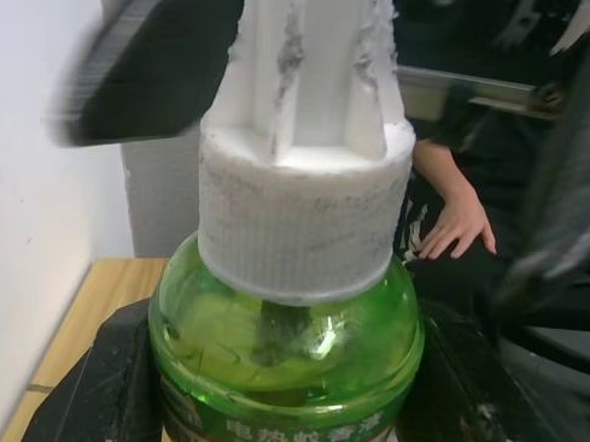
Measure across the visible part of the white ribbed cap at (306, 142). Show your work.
Real size ≈ 2.5 cm
Opposite edges: (202, 141), (413, 144)
Apparent size = √((413 − 202)² + (144 − 141)²) = 211 px
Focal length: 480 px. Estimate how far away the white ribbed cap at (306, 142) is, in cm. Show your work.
Distance = focal length × real size / apparent size = 480 × 2.5 / 211 = 5.7 cm
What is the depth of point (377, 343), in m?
0.064
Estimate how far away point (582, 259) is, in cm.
5.3
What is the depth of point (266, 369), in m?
0.061
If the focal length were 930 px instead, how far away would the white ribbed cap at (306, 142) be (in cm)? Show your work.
Distance = focal length × real size / apparent size = 930 × 2.5 / 211 = 11.0 cm
